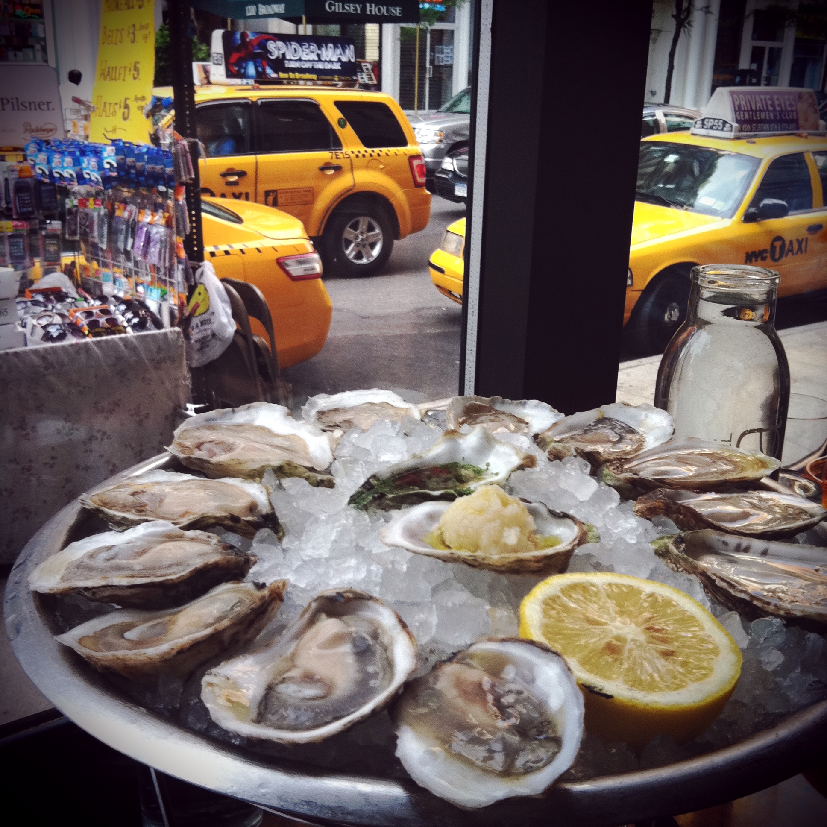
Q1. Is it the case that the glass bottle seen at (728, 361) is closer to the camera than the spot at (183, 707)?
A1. No.

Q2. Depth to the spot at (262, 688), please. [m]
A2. 0.697 m.

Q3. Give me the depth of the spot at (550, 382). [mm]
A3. 1295 mm.

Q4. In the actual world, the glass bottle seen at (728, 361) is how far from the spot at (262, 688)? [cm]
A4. 45.7 cm.

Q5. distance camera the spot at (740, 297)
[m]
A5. 0.918 m.

